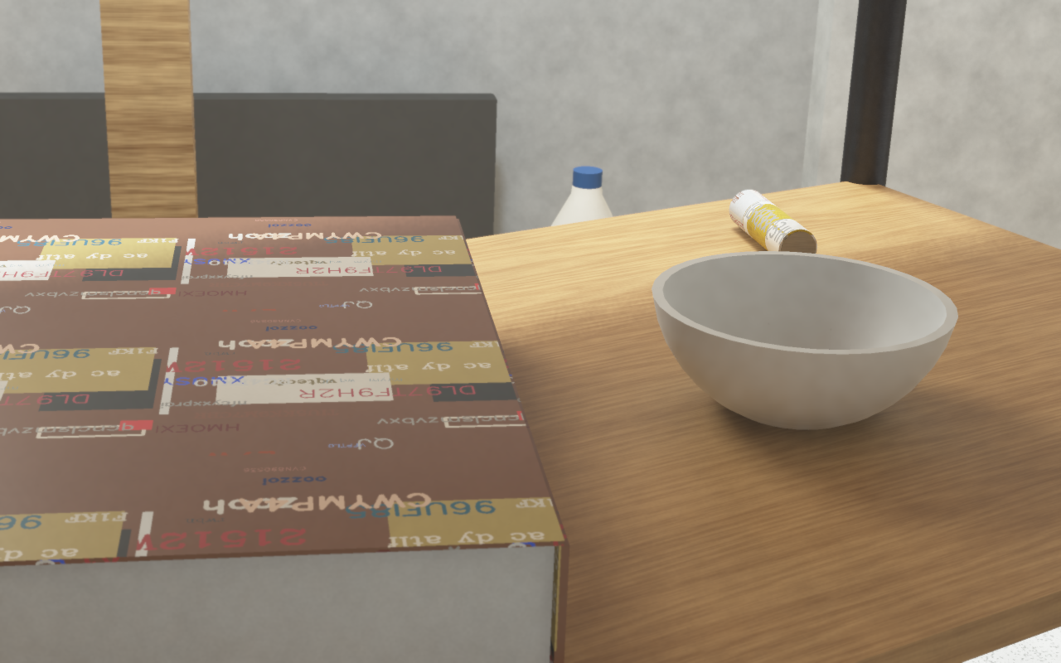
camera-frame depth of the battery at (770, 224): 0.580 meters
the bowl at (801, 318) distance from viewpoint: 0.486 meters
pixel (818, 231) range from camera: 0.615 meters
